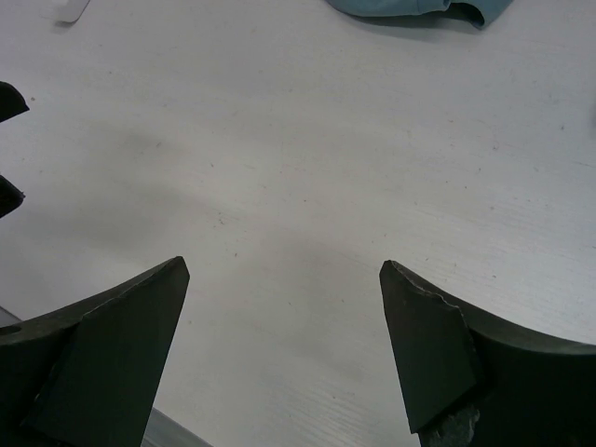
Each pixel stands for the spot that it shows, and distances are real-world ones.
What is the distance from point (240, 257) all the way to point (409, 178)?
5.85 inches

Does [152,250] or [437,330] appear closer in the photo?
[437,330]

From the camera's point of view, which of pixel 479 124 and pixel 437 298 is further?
pixel 479 124

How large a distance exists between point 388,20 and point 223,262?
262 mm

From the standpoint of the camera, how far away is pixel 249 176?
32.0 centimetres

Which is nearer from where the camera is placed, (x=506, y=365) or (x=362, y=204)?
(x=506, y=365)

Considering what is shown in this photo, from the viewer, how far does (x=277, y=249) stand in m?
0.29

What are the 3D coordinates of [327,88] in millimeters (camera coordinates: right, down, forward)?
(26, -126, 326)

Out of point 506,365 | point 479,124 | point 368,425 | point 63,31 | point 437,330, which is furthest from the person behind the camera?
point 63,31

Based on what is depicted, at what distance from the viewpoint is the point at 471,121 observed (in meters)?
0.28

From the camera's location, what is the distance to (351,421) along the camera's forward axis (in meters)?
0.24

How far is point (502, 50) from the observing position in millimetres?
294

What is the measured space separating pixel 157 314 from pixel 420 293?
85 millimetres

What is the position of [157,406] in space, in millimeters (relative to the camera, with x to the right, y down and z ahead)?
(-110, 138, 282)

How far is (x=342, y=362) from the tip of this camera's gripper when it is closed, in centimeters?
13.8

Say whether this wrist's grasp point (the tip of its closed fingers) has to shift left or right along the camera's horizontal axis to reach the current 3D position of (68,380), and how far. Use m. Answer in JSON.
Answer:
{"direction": "left", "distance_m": 0.042}

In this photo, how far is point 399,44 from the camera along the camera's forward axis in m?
0.32

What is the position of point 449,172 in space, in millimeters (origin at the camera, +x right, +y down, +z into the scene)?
(115, -43, 277)

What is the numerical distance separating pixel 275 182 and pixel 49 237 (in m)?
0.24

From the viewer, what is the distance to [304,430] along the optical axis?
0.824 ft

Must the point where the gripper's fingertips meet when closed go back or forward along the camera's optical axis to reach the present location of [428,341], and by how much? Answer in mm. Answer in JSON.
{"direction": "back", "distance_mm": 50}

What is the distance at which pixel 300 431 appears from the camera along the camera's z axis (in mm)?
252

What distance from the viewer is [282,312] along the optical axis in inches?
10.96

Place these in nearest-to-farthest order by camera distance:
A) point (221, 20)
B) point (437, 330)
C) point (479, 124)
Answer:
point (437, 330)
point (479, 124)
point (221, 20)

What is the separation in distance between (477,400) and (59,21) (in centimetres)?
58.3

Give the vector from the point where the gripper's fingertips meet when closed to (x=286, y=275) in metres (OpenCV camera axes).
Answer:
(-0.003, 0.020, 0.137)
